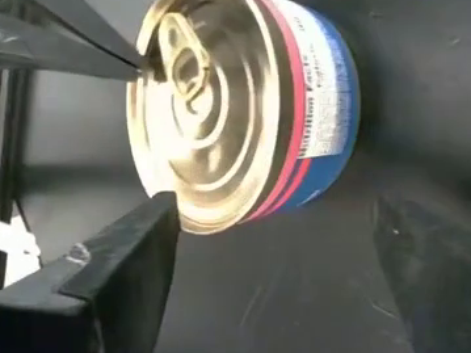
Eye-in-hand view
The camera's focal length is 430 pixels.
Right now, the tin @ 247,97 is 3.6 cm from the gripper tips.
